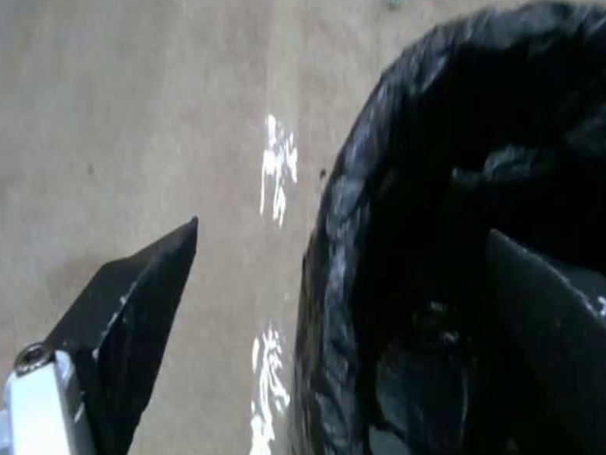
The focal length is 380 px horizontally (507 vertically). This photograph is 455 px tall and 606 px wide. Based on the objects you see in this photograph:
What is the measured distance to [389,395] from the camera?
14.65 inches

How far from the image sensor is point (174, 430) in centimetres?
35.6

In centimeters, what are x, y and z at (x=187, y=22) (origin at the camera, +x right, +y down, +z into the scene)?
(-16.3, -21.7, 54.4)

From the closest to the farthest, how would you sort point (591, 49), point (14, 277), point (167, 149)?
1. point (591, 49)
2. point (14, 277)
3. point (167, 149)

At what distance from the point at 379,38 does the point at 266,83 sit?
7.33 inches

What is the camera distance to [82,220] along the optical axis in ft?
1.386

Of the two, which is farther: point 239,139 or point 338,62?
point 338,62

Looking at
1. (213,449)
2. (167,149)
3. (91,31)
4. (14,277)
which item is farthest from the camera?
(91,31)

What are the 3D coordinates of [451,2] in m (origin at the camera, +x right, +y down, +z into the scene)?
(0.244, -0.277, 0.621)

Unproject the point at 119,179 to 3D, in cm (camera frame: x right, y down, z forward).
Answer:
(-21.2, -4.1, 44.5)

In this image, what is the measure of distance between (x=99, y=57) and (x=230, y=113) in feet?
0.602

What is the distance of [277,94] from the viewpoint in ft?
1.691

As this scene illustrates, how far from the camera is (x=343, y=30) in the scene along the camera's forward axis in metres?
0.573

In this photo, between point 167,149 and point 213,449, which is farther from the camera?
point 167,149

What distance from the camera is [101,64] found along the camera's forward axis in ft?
1.647

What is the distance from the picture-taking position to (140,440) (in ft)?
1.150

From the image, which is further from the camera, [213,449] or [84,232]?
[84,232]

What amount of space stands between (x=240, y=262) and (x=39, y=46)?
1.152 ft

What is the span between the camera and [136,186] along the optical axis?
0.444 metres

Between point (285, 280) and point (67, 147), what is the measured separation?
28.6cm

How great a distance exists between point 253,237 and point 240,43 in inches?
9.12

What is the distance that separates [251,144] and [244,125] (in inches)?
0.95

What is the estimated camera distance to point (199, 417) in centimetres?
36.2
